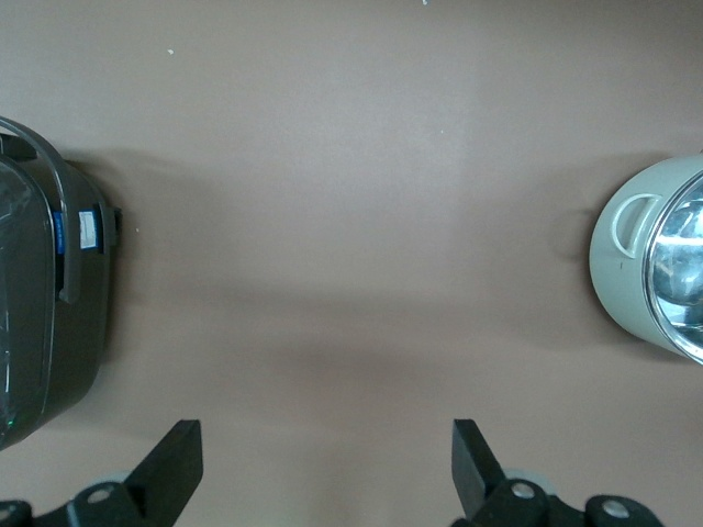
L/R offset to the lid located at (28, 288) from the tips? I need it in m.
left: 0.334 m
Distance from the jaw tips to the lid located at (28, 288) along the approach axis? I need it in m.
0.282 m
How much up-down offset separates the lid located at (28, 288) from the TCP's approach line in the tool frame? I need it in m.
up: 0.017 m
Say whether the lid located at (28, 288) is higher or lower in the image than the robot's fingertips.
higher
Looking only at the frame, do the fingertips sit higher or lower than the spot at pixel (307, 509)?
higher
